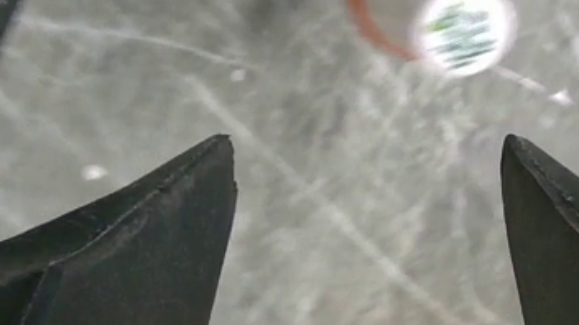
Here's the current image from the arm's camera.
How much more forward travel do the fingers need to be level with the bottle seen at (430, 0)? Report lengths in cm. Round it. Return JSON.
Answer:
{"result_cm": 6}
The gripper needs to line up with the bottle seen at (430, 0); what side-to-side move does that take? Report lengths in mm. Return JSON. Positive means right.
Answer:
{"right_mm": 17}
